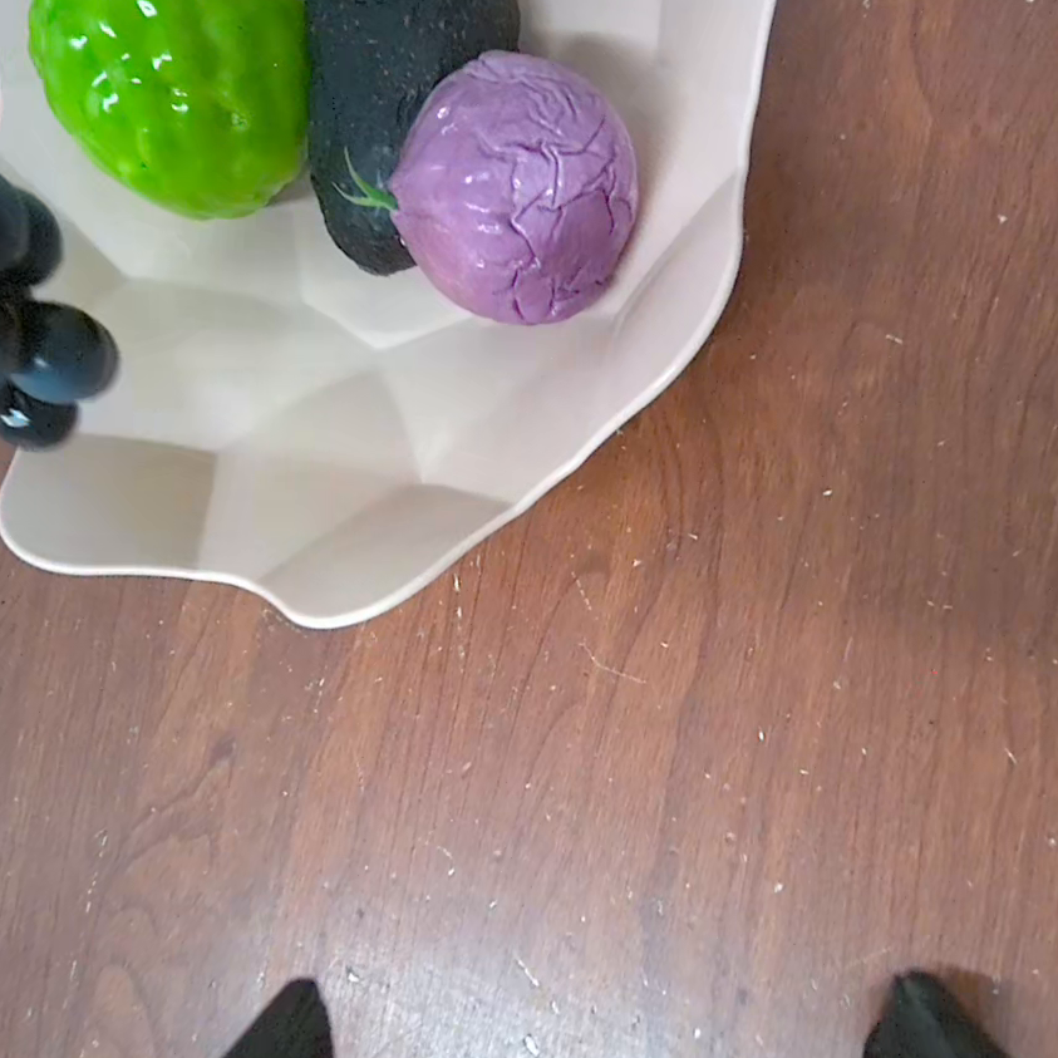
Question: If a person looks straight into the lens, is the bumpy green fruit located at (167, 4) on their right side relative to the purple round fruit located at (518, 171)?
Answer: yes

Question: Would a gripper moving from the purple round fruit located at (518, 171) to the bumpy green fruit located at (167, 4) need to go rightward in the frame?
Answer: no

Question: With pixel rows counted downward from the top edge, which has the larger row number, the purple round fruit located at (518, 171) or the bumpy green fruit located at (167, 4)?
Answer: the purple round fruit

